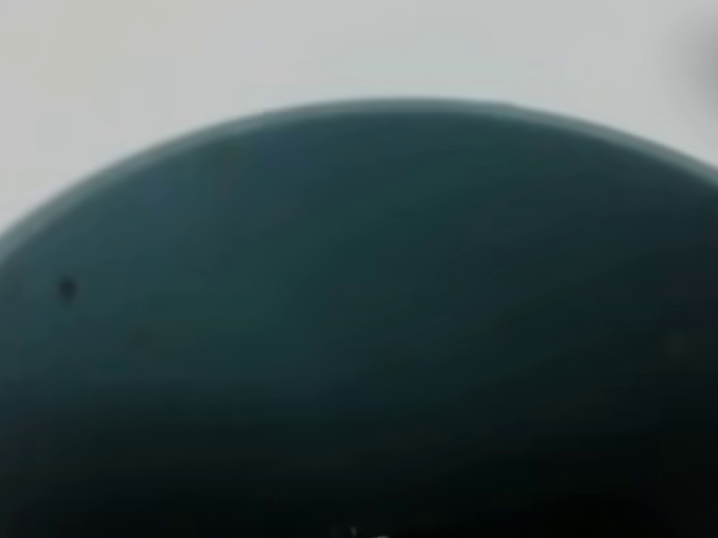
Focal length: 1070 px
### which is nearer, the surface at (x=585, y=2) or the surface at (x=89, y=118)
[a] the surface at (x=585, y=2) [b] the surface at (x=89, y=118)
[b] the surface at (x=89, y=118)

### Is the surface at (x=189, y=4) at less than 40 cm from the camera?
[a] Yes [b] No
[a] Yes

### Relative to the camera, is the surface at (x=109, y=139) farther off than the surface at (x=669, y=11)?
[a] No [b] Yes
[a] No

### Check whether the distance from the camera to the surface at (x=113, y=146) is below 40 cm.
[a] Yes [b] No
[a] Yes

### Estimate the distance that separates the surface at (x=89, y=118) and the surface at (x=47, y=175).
2.0 cm

